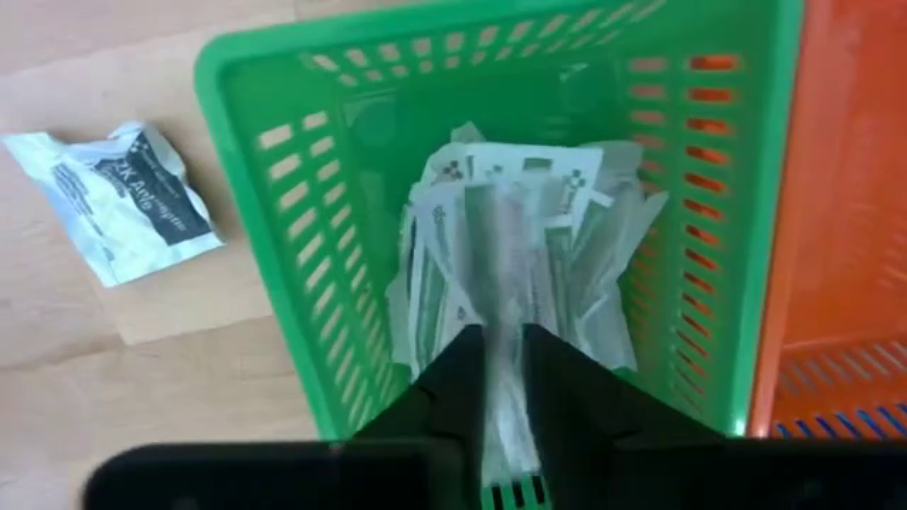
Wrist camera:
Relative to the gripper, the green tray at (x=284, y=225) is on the left.
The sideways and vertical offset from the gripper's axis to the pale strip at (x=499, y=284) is 0 millimetres to the left and 12 millimetres up.
